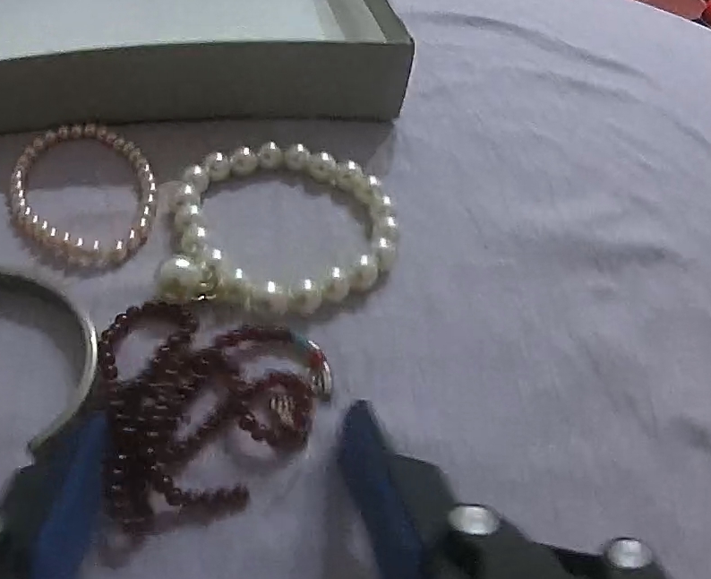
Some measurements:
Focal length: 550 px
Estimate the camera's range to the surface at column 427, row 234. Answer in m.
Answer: 0.174 m
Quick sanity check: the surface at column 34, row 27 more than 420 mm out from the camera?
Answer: no
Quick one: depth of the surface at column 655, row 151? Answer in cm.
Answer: 24.2 cm
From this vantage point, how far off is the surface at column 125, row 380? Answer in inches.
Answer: 4.8 in
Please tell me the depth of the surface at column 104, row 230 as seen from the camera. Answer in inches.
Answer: 6.0 in
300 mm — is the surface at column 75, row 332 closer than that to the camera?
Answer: yes
